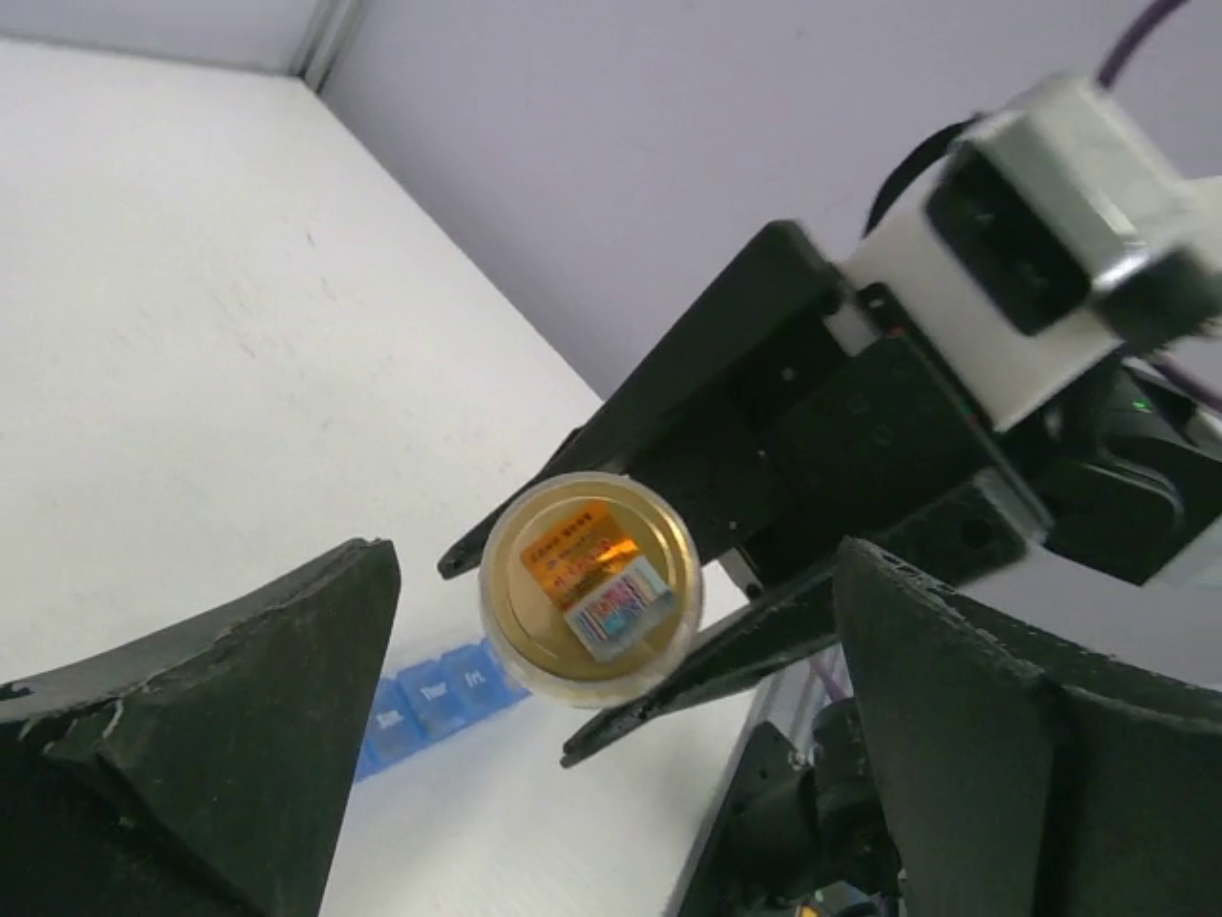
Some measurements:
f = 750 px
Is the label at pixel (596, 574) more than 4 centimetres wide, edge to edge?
no
